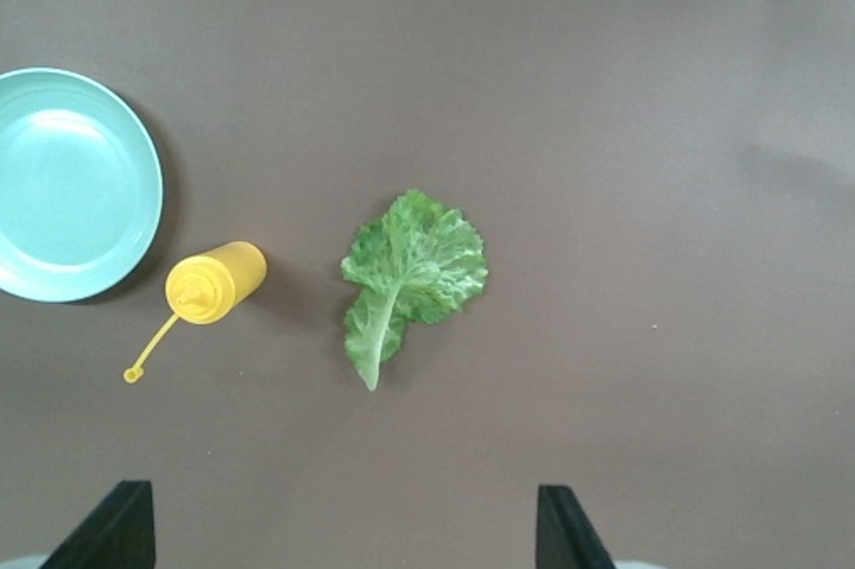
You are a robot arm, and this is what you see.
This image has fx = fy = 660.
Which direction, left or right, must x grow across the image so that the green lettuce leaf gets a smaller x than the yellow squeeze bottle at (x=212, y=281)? left
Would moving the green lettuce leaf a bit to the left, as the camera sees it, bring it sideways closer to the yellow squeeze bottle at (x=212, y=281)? yes
